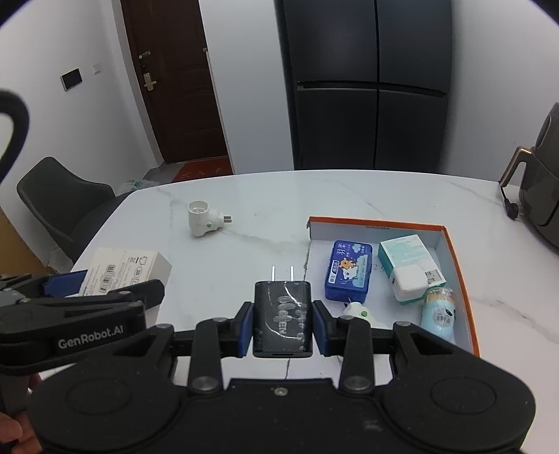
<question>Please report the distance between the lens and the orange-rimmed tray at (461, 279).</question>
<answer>Somewhere near 0.294m.</answer>
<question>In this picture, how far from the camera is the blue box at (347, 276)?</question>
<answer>Somewhere near 0.339m.</answer>
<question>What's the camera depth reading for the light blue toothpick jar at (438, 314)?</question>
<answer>Estimated at 0.267m.</answer>
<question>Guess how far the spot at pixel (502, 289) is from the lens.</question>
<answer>I'd say 0.316m.</answer>
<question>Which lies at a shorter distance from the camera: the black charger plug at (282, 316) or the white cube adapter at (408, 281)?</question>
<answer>The black charger plug is closer to the camera.</answer>
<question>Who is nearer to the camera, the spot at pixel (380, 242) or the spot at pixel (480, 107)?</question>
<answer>The spot at pixel (380, 242), it seems.</answer>
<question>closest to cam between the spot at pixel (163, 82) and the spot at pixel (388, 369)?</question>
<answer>The spot at pixel (388, 369), it seems.</answer>
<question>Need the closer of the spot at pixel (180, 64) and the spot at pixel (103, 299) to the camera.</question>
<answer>The nearer one is the spot at pixel (103, 299).</answer>
